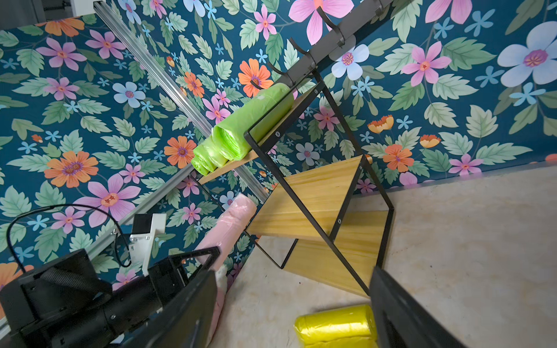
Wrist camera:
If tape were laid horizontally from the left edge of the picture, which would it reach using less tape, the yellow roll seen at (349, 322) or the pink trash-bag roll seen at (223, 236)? the pink trash-bag roll
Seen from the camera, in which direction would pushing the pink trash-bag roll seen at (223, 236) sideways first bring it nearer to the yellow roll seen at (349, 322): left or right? right
